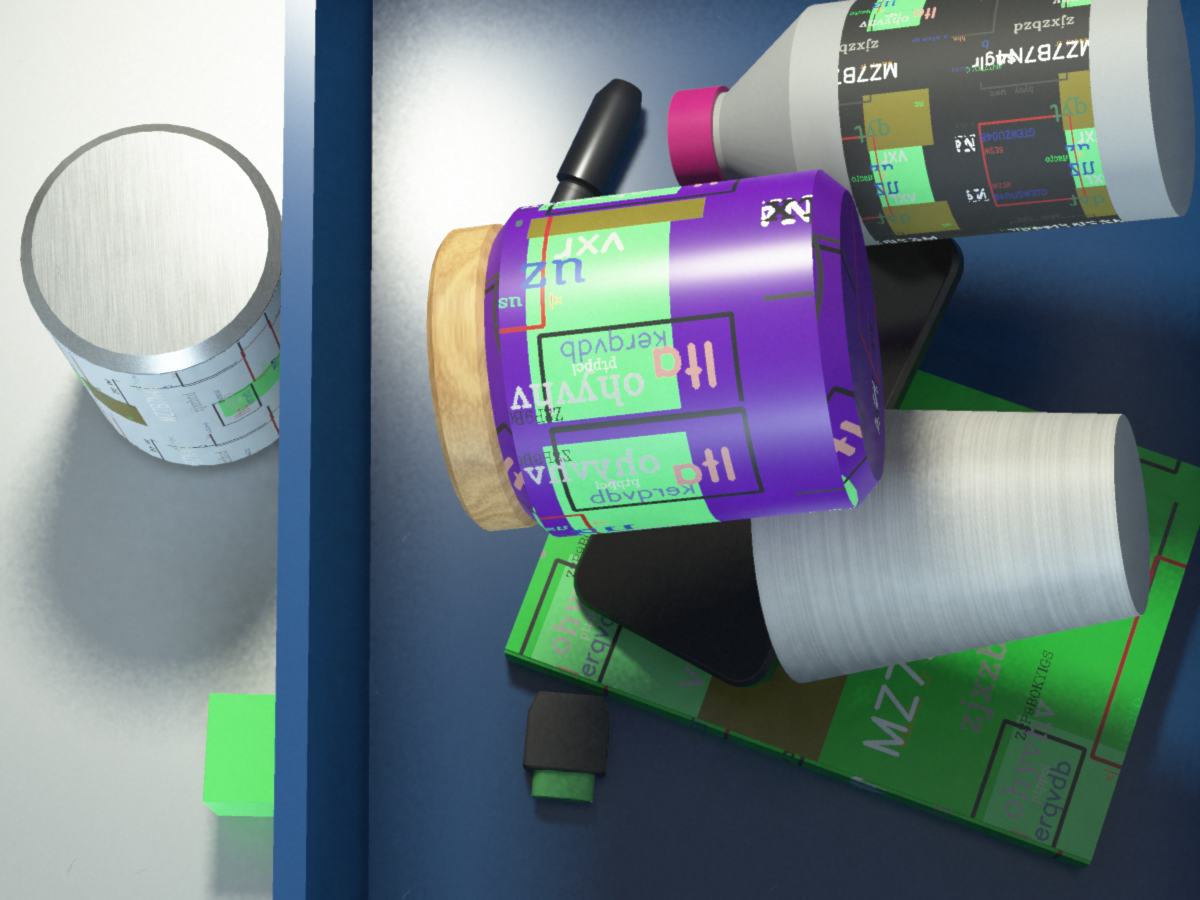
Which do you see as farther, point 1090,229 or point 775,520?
point 1090,229

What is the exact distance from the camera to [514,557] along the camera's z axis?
856mm

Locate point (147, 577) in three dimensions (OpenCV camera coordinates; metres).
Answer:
(-0.140, 0.040, 0.859)

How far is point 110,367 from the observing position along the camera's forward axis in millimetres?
765

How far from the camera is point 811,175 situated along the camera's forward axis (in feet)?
2.252

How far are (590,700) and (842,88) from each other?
0.676 feet

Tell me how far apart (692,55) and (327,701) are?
28.0 cm

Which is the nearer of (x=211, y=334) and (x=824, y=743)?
(x=211, y=334)

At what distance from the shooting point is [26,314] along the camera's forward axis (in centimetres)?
88.1

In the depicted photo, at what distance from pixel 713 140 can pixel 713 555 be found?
0.123 m

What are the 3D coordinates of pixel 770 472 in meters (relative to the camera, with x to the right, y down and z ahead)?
(0.042, 0.005, 0.675)

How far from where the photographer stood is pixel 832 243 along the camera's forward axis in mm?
669

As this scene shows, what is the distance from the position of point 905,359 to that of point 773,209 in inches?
5.30

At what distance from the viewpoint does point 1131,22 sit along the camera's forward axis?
72.0 centimetres

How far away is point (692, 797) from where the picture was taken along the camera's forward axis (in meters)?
0.837

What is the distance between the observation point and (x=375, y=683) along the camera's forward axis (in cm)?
84.7

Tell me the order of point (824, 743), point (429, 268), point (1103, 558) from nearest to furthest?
point (1103, 558) → point (824, 743) → point (429, 268)
